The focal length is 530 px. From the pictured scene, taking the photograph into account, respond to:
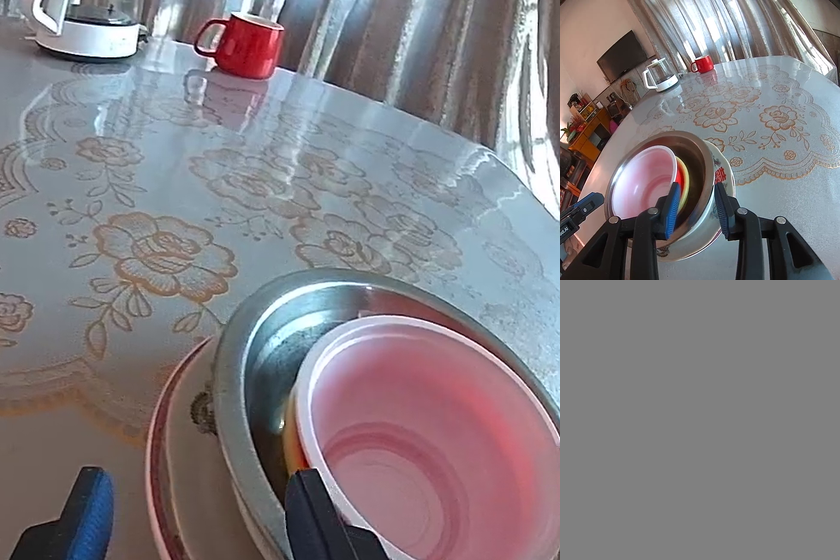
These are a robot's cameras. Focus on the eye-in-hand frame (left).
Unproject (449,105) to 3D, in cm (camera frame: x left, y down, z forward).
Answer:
(-60.3, -61.6, 170.8)

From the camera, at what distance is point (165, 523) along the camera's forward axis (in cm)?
14.2

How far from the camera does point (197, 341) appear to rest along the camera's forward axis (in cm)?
27.2

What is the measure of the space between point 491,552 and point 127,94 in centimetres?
52.0

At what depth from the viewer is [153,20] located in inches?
63.37

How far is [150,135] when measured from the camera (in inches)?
17.84

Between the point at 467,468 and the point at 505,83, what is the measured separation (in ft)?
5.820

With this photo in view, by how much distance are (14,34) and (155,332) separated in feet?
1.935

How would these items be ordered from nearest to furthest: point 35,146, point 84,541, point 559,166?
point 84,541, point 35,146, point 559,166

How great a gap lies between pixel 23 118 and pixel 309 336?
352 millimetres

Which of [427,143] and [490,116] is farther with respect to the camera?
[490,116]

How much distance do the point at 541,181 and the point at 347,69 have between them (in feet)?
2.754

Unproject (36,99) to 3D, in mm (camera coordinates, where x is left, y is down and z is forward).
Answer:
(228, -184, 452)

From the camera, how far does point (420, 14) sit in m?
1.623

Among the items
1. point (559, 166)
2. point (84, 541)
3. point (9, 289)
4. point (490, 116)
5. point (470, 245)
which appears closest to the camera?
point (84, 541)

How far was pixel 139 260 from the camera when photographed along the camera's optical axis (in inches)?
12.15

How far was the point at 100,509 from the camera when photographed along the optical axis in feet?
0.308

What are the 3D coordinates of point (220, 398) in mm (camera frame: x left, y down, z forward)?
(18, 36, 154)

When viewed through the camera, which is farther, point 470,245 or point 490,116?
point 490,116

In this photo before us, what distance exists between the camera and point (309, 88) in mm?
773

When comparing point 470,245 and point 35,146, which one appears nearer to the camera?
point 35,146

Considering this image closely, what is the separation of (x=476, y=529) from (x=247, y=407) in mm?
114

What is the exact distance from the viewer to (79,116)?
44.6 cm
